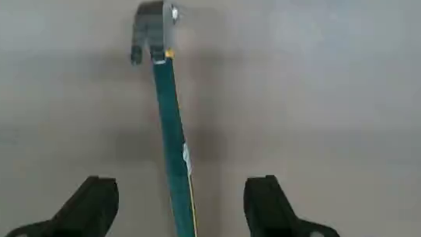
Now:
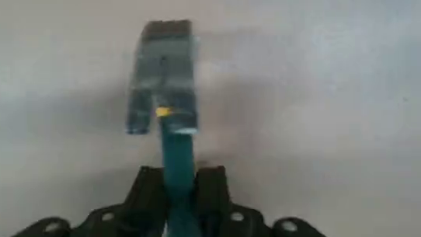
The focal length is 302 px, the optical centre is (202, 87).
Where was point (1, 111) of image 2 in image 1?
[61, 37]
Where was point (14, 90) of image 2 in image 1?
[71, 23]
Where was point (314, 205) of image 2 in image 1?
[264, 123]
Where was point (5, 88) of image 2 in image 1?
[65, 21]
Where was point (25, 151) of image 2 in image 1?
[76, 67]
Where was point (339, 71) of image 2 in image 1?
[294, 39]
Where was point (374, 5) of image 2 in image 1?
out of view
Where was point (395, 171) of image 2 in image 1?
[318, 107]
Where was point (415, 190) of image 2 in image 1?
[328, 120]
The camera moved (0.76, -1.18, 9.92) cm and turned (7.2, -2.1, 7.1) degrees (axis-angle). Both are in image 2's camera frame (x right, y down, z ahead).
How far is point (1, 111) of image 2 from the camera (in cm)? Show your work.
In image 1: (61, 37)
Lens distortion: small
Corrected for the turn = (61, 37) rotated by (-7.2, 2.1, -7.1) degrees = (73, 92)
Parallax in x = 73 - 1 = 72 px
Pixels from centre = 73 - 202 = -129 px
Depth = (focal length × move right - pixels from centre × move ahead) / parallax = (302 × 0.76 - (-129) × 9.92) / 72 = (229.52 - (-1279.68)) / 72 = 1509.2 / 72 = 21.0 cm
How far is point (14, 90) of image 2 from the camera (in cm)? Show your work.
In image 1: (71, 23)
Lens distortion: small
Corrected for the turn = (71, 23) rotated by (-7.2, 2.1, -7.1) degrees = (81, 78)
Parallax in x = 81 - 14 = 67 px
Pixels from centre = 81 - 202 = -121 px
Depth = (focal length × move right - pixels from centre × move ahead) / parallax = (302 × 0.76 - (-121) × 9.92) / 67 = (229.52 - (-1200.32)) / 67 = 1429.84 / 67 = 21.3 cm
